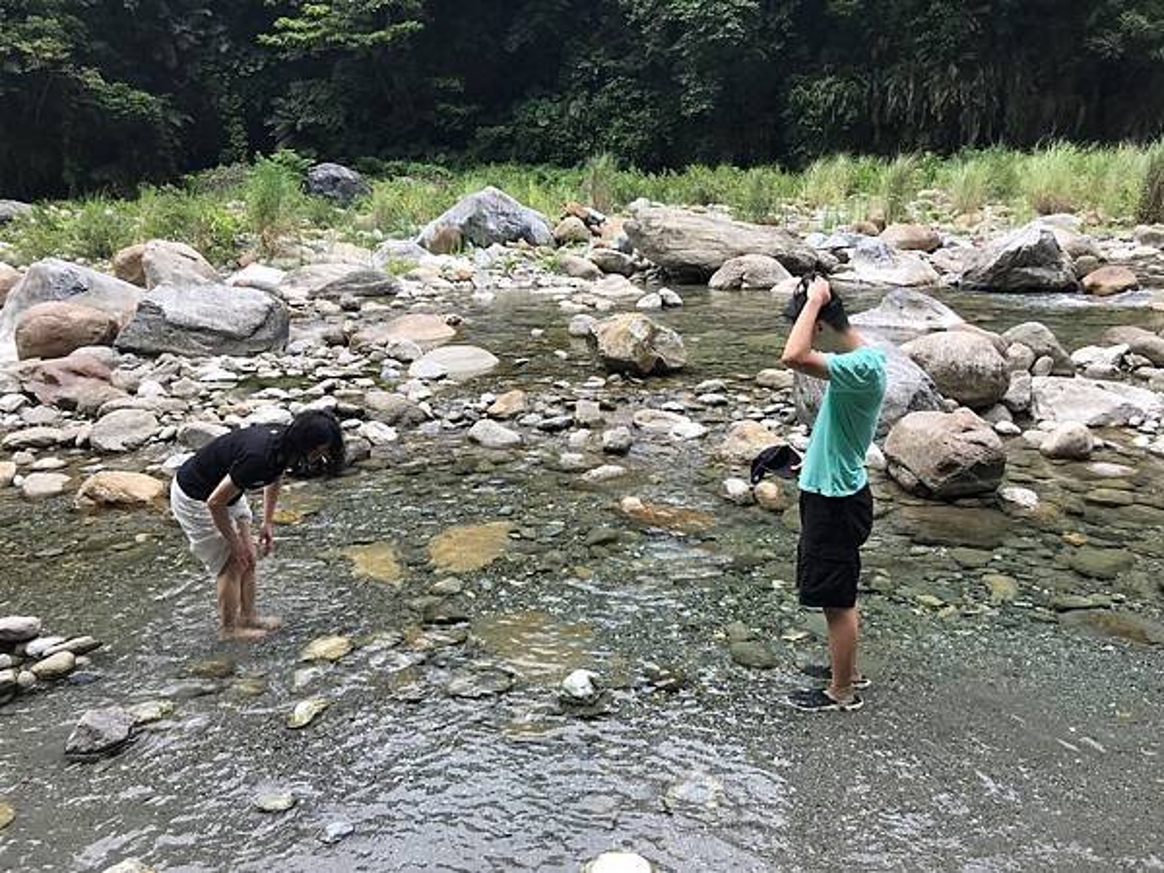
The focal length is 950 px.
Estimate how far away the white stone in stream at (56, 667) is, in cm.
394.5
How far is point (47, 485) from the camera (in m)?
6.176
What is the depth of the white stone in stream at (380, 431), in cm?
721.5
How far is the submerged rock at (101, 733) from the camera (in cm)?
342.8
